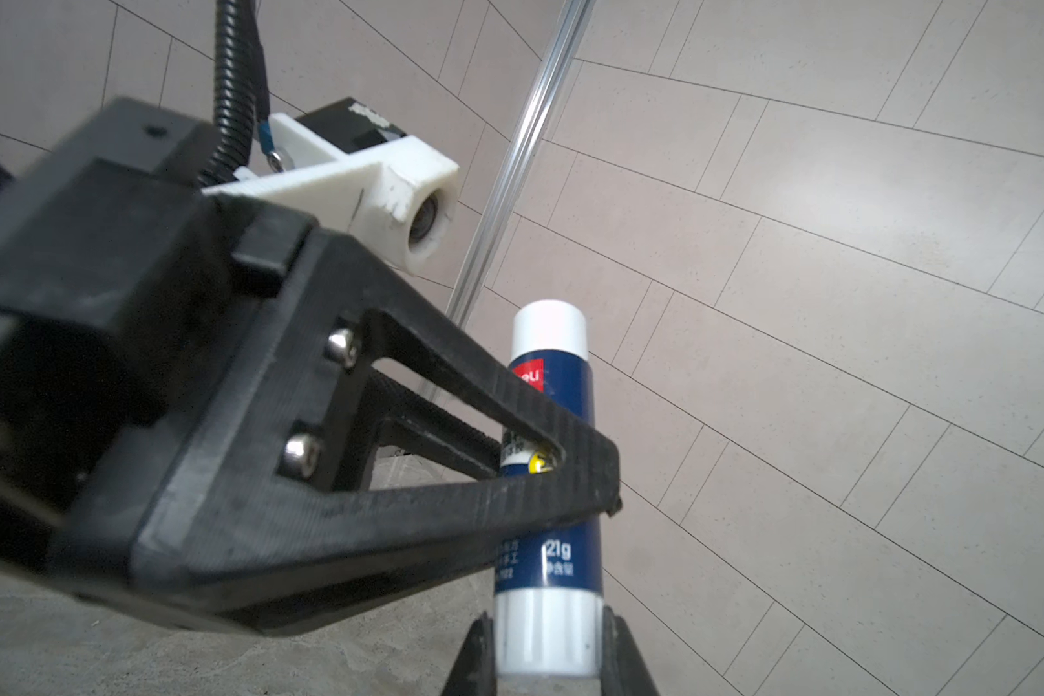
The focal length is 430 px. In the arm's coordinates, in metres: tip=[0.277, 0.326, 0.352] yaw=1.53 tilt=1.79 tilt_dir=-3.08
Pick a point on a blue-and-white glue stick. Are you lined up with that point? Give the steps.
Blue-and-white glue stick: at (549, 566)
Going straight down, the gripper lands at: (545, 645)
Gap right in the picture: about -0.006 m
Gap up in the picture: about 0.002 m
Picture right, in the arm's axes = (cos(yaw), sin(yaw)) = (cos(1.53), sin(1.53)) = (0.041, 0.999)
Picture up, in the arm's axes = (-sin(yaw), cos(yaw)) = (-0.999, 0.041)
Move = gap right * picture right + gap up * picture up = -0.006 * (0.041, 0.999) + 0.002 * (-0.999, 0.041) = (-0.002, -0.006) m
New position = tip + move = (0.277, 0.326) + (-0.002, -0.006) = (0.275, 0.320) m
Length of the move = sqrt((-0.002)^2 + (-0.006)^2) = 0.006 m
Lined up (within 0.02 m)? 0.006 < 0.02, so yes
